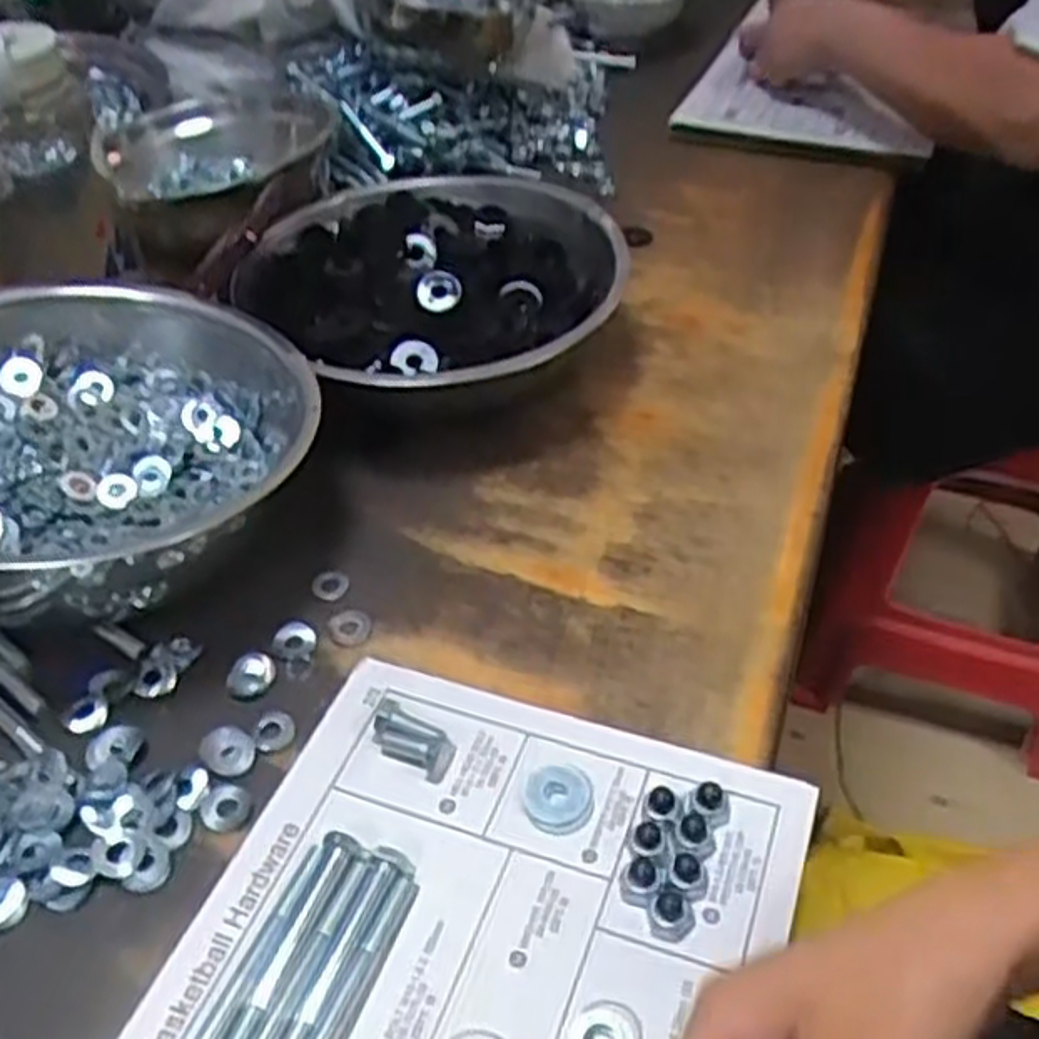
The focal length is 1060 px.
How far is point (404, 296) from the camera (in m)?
0.674
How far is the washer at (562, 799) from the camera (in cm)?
46.5
